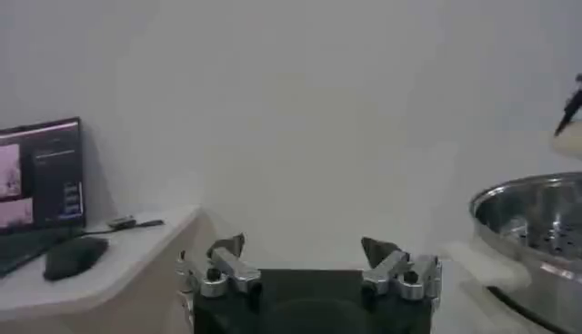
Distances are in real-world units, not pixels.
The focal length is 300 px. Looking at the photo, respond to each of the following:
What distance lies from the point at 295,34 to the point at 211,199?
412 mm

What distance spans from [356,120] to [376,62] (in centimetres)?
12.5

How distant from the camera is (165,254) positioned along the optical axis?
753 millimetres

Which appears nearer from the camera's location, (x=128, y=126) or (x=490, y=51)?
(x=490, y=51)

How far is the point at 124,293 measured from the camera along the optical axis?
79.2cm

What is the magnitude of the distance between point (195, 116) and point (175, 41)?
0.165m

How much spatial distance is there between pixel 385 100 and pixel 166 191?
541 mm

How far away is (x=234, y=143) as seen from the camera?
67.9 centimetres

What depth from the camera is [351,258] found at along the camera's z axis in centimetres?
70.8

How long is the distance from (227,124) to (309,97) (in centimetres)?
19.1

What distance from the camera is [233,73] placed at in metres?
0.648

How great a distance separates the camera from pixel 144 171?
710mm

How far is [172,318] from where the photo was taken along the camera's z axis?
0.796 meters

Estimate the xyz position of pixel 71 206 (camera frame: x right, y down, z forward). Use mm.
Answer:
(-480, 86, 657)

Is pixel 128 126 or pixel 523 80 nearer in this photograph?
pixel 523 80

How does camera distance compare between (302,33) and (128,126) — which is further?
(128,126)

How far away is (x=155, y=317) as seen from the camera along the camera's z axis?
80.1 cm

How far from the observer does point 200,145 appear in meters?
0.686

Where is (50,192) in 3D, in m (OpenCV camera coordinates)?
(-0.534, 0.057, 0.666)

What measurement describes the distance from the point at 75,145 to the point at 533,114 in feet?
3.230

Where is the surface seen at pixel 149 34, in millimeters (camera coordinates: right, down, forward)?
(-302, -288, 646)
